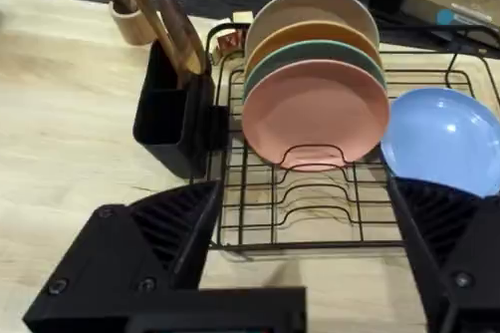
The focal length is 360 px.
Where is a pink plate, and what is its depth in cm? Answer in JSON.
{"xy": [317, 103], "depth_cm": 43.3}
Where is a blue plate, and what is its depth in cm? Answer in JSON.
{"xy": [445, 146], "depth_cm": 50.6}
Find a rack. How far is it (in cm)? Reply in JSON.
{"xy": [292, 209], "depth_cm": 47.4}
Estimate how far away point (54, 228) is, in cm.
45.3
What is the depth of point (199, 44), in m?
0.287
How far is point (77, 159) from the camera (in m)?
0.498
